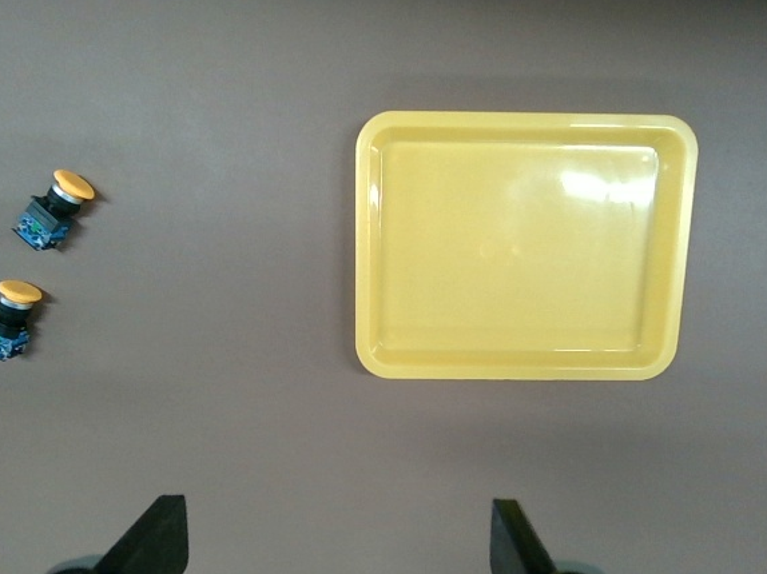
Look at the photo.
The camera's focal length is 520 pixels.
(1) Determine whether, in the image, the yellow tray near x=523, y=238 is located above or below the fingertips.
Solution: above
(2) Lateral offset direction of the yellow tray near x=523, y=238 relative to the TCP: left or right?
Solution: right
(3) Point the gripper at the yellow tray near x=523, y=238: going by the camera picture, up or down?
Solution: up
